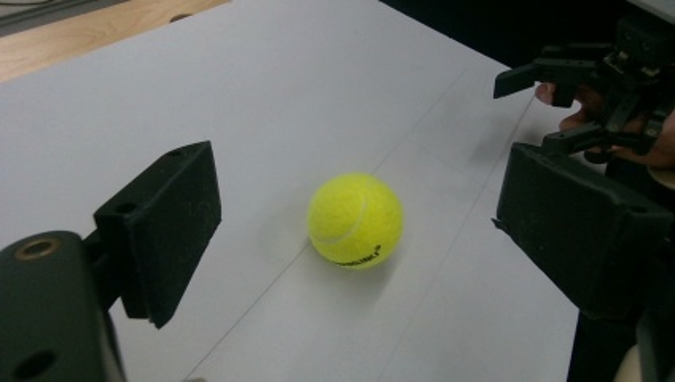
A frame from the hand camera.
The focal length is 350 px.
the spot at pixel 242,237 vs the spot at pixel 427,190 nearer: spot at pixel 242,237
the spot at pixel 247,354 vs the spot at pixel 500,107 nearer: spot at pixel 247,354
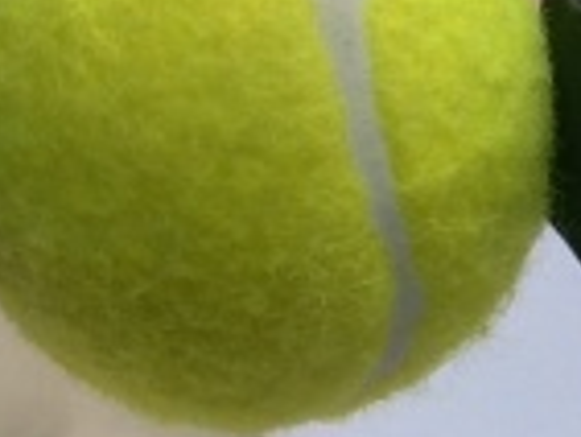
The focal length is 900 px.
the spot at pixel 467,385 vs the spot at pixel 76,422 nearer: spot at pixel 76,422
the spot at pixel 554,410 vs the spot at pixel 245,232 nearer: spot at pixel 245,232
